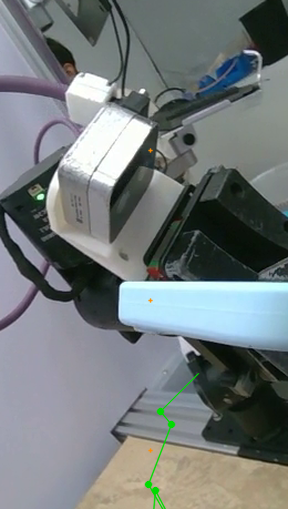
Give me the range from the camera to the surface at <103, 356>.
about 80 centimeters
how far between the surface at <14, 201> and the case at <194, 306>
about 22 centimeters
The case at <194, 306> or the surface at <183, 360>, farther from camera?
the surface at <183, 360>
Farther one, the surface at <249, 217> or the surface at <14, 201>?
the surface at <14, 201>
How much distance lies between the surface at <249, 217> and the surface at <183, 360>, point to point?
about 66 centimeters
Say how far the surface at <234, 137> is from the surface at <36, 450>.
about 244 centimeters
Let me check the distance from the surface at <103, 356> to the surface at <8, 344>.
about 17 centimeters
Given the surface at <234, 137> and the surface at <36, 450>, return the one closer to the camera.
the surface at <36, 450>
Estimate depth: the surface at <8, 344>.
about 71 centimeters
